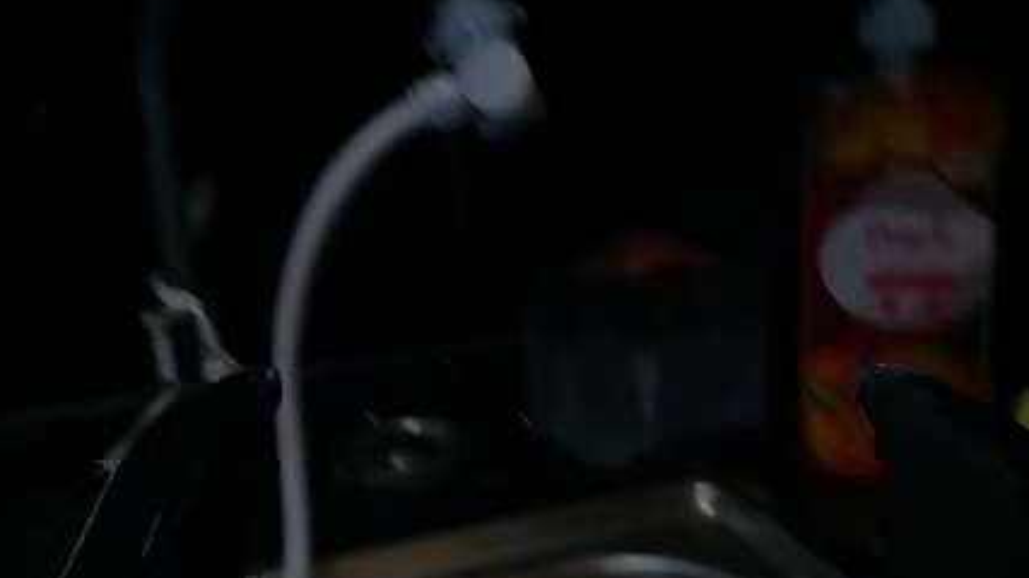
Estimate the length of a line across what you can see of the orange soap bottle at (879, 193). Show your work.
True size ≈ 8.1 cm
Endpoints: (806, 190), (994, 198)
Size in pixels = √((994 - 806)² + (198 - 190)²) = 188 px
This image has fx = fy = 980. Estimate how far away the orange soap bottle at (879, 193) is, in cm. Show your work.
Depth = focal length × true size / size in pixels = 980 × 8.1 / 188 = 42.2 cm
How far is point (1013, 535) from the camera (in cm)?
7.7
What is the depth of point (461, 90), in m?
0.384
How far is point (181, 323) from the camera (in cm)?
45.4
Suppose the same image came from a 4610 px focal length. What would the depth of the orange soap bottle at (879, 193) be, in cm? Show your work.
Depth = focal length × true size / size in pixels = 4610 × 8.1 / 188 = 198.6 cm
